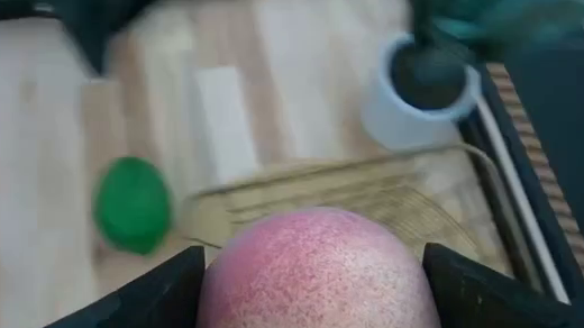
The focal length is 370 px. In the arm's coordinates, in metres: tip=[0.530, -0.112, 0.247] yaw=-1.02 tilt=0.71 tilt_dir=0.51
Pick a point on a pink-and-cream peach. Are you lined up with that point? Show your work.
Pink-and-cream peach: at (321, 299)
Going straight down, the gripper lands at: (307, 261)
Error right in the picture ≈ 0.000 m
Error up in the picture ≈ -0.014 m
Picture right, in the arm's axes = (cos(yaw), sin(yaw)) = (cos(-1.02), sin(-1.02)) = (0.523, -0.852)
Picture up, in the arm's axes = (-sin(yaw), cos(yaw)) = (0.852, 0.523)
Move = error right * picture right + error up * picture up = 0.000 * (0.523, -0.852) + (-0.014) * (0.852, 0.523) = (-0.012, -0.007) m
Target = tip + move = (0.530, -0.112) + (-0.012, -0.007) = (0.518, -0.119) m
Distance to move = sqrt((-0.012)^2 + (-0.007)^2) = 0.014 m
Lined up (within 0.02 m)? 0.014 < 0.02, so yes
